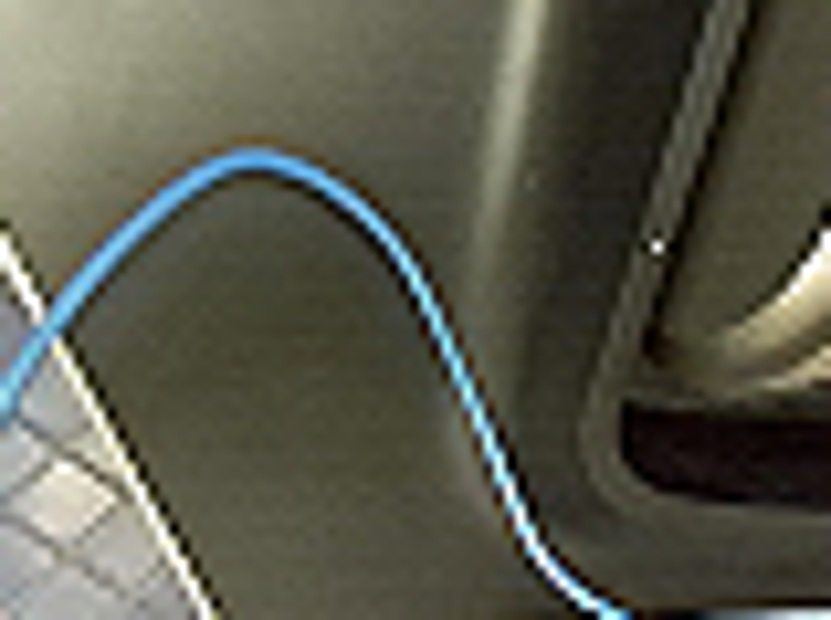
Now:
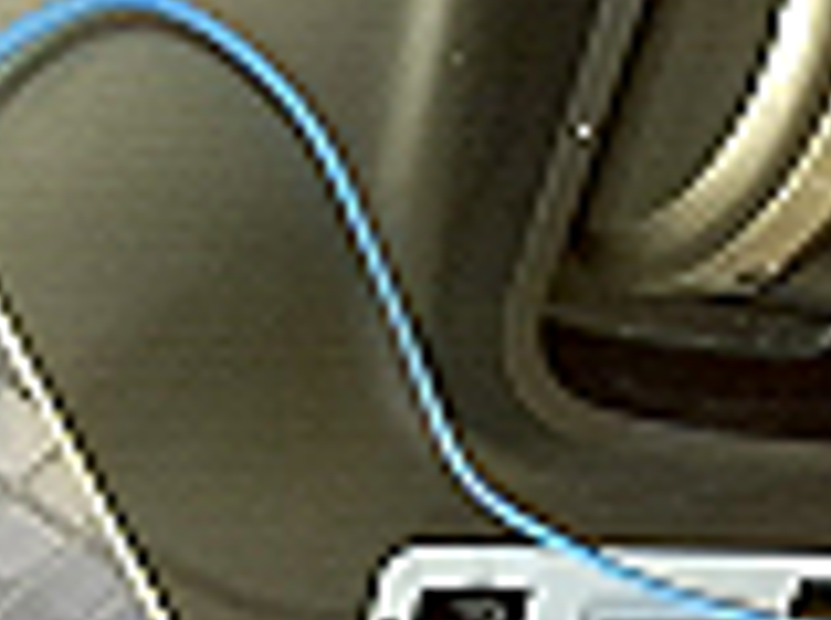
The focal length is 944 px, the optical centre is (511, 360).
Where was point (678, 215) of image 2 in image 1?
[752, 333]
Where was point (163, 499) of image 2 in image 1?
[266, 604]
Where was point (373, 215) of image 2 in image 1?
[456, 325]
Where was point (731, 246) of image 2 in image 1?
[804, 363]
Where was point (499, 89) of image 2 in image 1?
[573, 207]
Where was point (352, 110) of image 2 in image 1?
[436, 234]
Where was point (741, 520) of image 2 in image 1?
[799, 582]
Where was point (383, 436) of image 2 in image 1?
[467, 530]
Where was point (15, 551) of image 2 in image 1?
[69, 614]
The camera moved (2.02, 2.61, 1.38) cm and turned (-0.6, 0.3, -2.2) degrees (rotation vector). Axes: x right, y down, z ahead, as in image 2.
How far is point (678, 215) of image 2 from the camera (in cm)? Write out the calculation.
Same point in image 1: (752, 333)
Lens distortion: small
With the camera's turn undone = (752, 333) rotated by (0.6, -0.3, 2.2) degrees = (748, 332)
Disparity in y = 332 - 215 = 117 px
Pixels from centre = 332 - 360 = -28 px
Depth = (focal length * move down - pixels from centre * move ahead) / disparity = (944 * 2.61 - (-28) * 1.38) / 117 = (2463.84 - (-38.64)) / 117 = 2502.48 / 117 = 21.4 cm
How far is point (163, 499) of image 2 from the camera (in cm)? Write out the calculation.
Same point in image 1: (266, 604)
Lens distortion: small
With the camera's turn undone = (266, 604) rotated by (0.6, -0.3, 2.2) degrees = (252, 584)
Disparity in x = 252 - 163 = 89 px
Pixels from centre = 252 - 511 = -259 px
Depth = (focal length * move right - pixels from centre * move ahead) / disparity = (944 * 2.02 - (-259) * 1.38) / 89 = (1906.88 - (-357.42)) / 89 = 2264.3 / 89 = 25.4 cm
